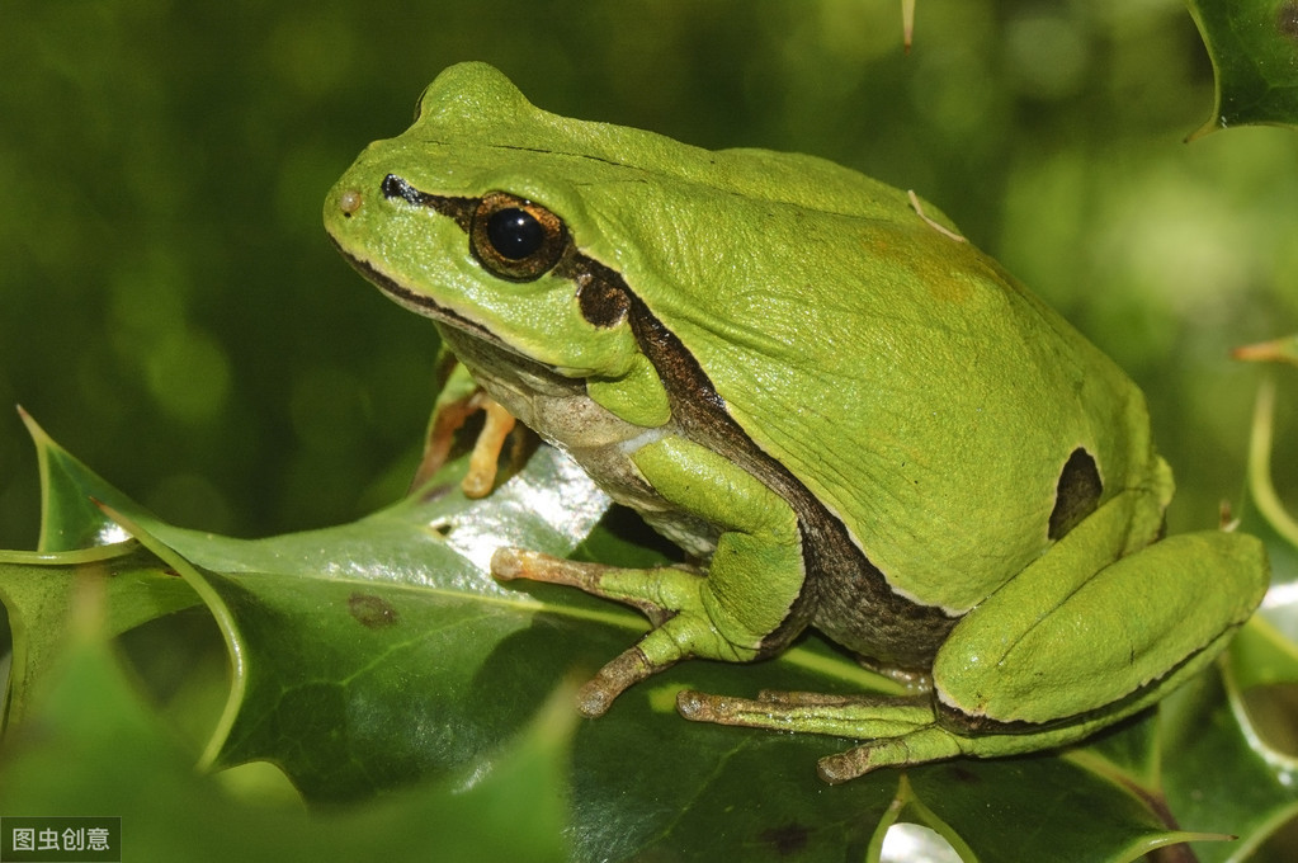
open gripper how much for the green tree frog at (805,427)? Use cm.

2.6 centimeters

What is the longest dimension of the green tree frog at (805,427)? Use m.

0.042 meters

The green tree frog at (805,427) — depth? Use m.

0.074 meters

